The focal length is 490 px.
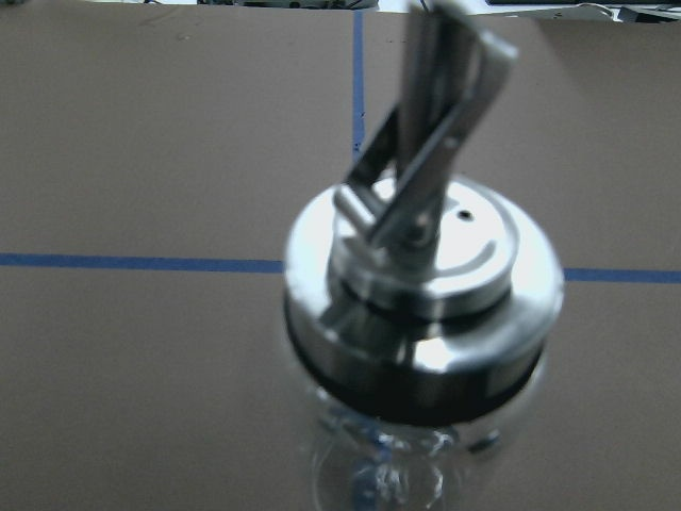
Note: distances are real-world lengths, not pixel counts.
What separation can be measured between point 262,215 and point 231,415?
14.3 centimetres

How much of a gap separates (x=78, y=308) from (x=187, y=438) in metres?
0.107

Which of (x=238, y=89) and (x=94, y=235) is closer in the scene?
(x=94, y=235)

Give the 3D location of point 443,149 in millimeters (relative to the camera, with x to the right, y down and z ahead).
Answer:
(33, -34, 158)

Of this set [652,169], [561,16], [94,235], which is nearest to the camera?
[94,235]

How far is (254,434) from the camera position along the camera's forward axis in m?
0.235

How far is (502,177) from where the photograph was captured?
0.374 metres

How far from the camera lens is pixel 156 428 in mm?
236

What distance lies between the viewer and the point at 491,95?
0.505ft

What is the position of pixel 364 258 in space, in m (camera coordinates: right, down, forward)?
(0.009, 0.002, 0.194)

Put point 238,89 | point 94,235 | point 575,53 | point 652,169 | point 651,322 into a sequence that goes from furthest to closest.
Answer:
point 575,53 > point 238,89 > point 652,169 > point 94,235 > point 651,322

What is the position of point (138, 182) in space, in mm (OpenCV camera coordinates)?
(-147, -52, 357)

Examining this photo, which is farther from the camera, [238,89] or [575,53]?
[575,53]

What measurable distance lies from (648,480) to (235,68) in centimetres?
44.8

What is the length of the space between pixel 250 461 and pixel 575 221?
0.866 ft

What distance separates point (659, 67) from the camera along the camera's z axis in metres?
0.505

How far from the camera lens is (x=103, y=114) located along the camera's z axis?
415 mm

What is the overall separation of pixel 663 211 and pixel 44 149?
465mm

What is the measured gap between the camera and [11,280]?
0.961 ft

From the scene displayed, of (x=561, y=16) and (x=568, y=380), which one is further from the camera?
(x=561, y=16)

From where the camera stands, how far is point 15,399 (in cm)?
24.3

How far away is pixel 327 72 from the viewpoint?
0.473 metres
